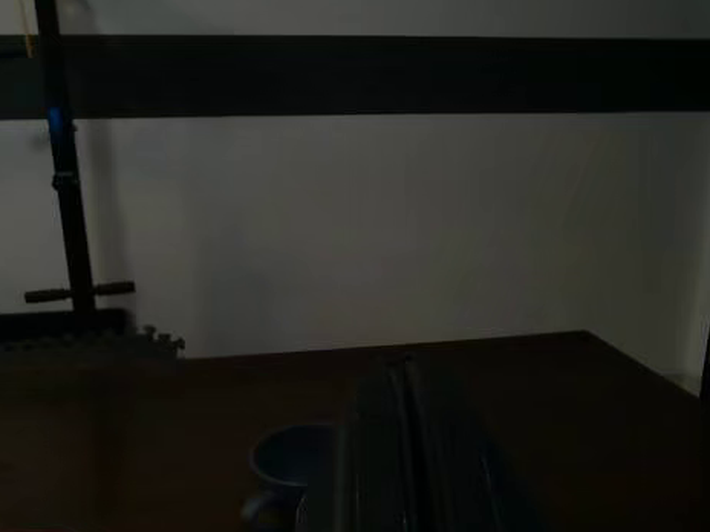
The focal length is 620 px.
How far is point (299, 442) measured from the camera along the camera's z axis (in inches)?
18.00

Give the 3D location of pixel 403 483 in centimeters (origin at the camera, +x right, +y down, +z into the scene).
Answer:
(0.6, 2.6, 7.4)

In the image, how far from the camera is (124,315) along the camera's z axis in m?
1.748

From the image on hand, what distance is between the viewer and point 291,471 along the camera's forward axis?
0.446 m

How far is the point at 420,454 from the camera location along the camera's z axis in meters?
0.079

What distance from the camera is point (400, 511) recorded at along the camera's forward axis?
0.071 metres

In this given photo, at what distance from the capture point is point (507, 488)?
0.074 meters

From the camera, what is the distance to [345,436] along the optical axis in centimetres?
8.6

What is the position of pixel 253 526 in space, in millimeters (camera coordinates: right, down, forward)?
(-63, 162, 383)

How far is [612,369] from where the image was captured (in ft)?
2.531

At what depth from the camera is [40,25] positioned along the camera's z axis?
1.430 meters

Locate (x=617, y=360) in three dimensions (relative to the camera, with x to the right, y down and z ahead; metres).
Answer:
(0.331, 0.120, 0.805)
